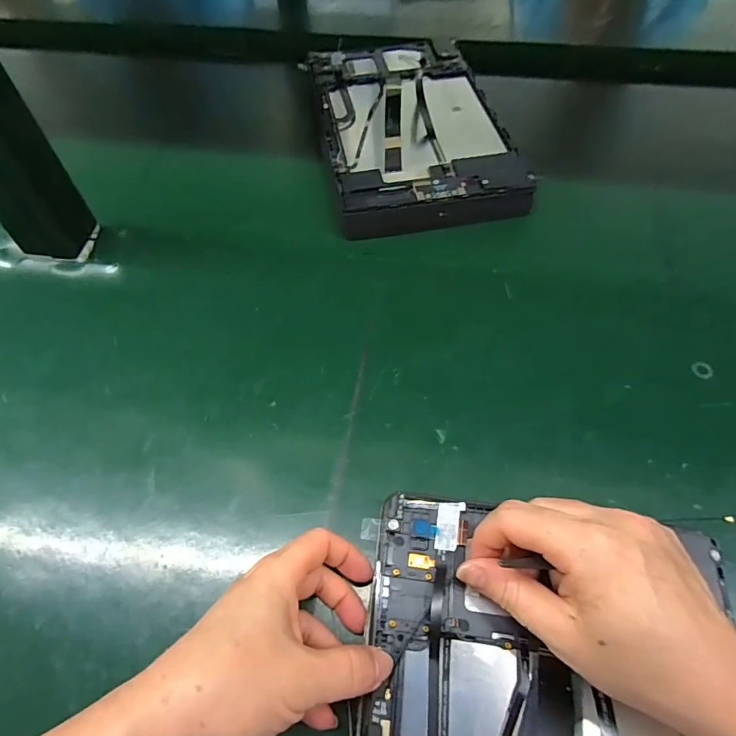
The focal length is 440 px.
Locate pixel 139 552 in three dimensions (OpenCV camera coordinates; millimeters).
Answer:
(-122, 98, 221)

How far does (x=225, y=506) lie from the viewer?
0.24m

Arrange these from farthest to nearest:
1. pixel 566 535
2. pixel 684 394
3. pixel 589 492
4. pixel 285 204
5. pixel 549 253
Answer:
1. pixel 285 204
2. pixel 549 253
3. pixel 684 394
4. pixel 589 492
5. pixel 566 535

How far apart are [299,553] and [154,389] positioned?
155 millimetres

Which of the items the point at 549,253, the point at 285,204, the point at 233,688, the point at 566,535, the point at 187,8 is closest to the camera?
the point at 233,688

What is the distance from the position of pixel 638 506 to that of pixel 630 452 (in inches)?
1.21

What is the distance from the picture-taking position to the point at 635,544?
0.15 meters

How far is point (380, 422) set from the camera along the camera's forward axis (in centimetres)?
26.7

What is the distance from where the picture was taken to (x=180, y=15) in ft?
3.75

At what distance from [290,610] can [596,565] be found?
0.11 meters

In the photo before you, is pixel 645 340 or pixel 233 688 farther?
pixel 645 340

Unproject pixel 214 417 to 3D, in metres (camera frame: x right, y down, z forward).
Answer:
(-0.095, 0.031, 0.265)

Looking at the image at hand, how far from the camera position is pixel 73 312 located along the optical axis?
0.31 m

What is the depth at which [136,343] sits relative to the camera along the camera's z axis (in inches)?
11.49

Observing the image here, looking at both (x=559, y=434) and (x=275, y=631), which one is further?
(x=559, y=434)

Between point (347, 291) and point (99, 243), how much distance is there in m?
0.20

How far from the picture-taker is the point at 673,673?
0.450 ft

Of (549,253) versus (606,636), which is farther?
(549,253)

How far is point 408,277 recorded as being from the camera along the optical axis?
1.072 ft

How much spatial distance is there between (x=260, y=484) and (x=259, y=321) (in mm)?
114

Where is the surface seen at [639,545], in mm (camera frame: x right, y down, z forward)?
(95, 63, 156)

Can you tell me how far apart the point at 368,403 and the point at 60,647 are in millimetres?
203

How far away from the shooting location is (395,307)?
31.2 cm
